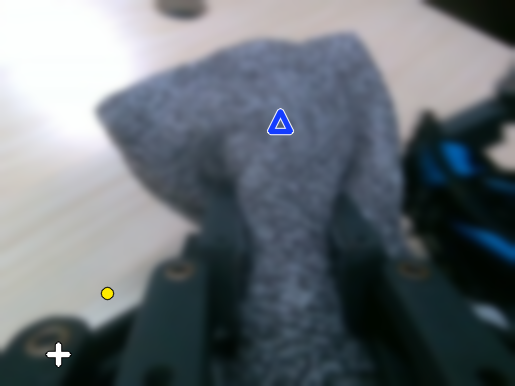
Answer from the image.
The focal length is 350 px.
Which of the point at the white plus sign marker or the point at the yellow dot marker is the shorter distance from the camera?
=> the point at the white plus sign marker
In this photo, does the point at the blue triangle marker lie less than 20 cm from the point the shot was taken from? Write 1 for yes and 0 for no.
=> 1
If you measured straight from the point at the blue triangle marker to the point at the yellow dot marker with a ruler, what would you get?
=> 12.8 cm
